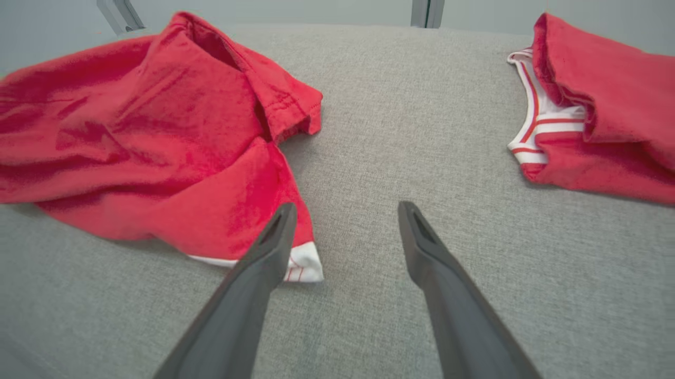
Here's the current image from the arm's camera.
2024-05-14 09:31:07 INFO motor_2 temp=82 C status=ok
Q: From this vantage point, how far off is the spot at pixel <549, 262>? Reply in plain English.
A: The spot at pixel <549, 262> sits 5.5 inches from the camera.
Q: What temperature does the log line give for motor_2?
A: 82 C
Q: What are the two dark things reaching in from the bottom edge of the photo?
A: They are the fingers of a gripper.
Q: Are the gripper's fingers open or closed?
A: Open
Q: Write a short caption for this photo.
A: Gripper above red clothes on grey surface
